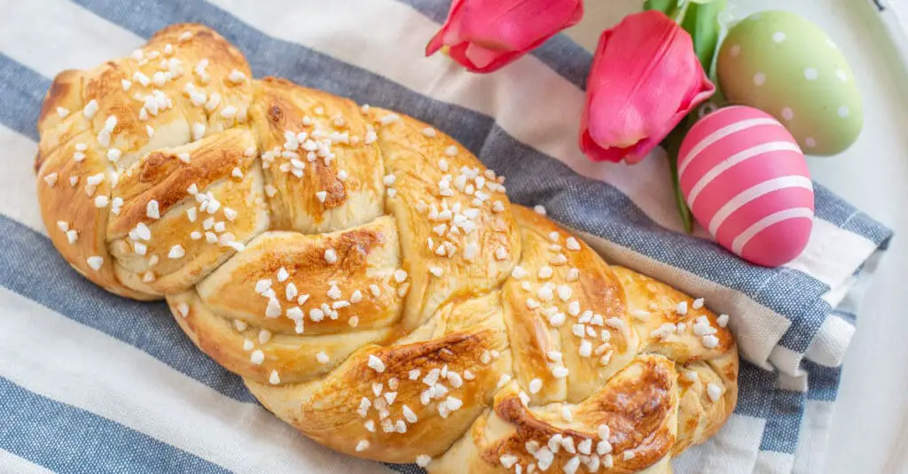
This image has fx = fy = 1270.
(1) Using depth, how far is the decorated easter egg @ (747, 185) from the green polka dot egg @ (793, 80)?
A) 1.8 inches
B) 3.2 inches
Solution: A)
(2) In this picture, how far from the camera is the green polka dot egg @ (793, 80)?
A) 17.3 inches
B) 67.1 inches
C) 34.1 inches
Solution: A)
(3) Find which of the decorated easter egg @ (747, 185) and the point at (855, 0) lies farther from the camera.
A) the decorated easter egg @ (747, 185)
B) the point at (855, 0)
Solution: B)
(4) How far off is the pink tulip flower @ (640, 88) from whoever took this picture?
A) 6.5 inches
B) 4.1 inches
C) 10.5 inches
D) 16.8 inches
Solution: D)
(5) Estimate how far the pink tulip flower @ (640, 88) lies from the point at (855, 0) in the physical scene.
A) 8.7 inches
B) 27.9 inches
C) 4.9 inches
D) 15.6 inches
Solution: C)
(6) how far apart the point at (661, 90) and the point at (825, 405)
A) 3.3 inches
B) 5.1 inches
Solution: B)
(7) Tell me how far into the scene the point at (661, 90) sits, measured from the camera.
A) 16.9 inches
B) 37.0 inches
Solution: A)
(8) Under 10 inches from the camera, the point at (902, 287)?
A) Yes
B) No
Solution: B)
